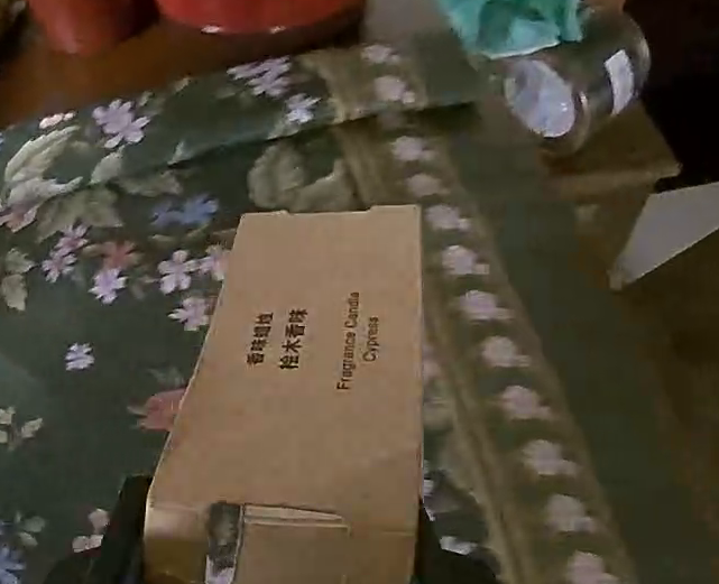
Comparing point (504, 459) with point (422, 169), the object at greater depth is point (422, 169).
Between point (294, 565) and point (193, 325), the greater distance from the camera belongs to point (193, 325).
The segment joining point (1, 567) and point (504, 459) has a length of 15.1 cm.
